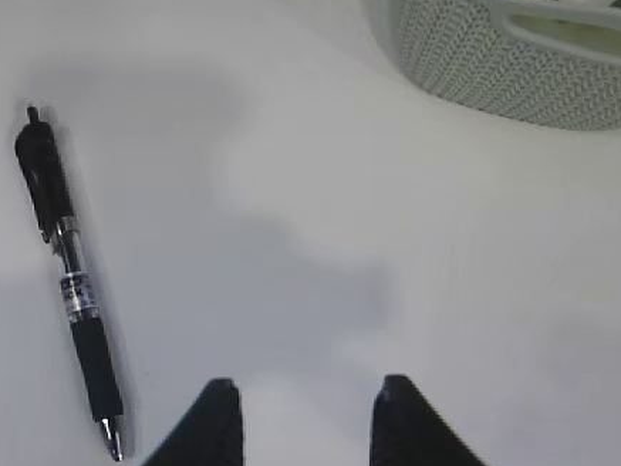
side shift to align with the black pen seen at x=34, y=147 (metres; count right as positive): -0.106
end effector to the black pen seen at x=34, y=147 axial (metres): 0.180
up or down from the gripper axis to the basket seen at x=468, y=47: up
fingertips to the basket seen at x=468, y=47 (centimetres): 18.8
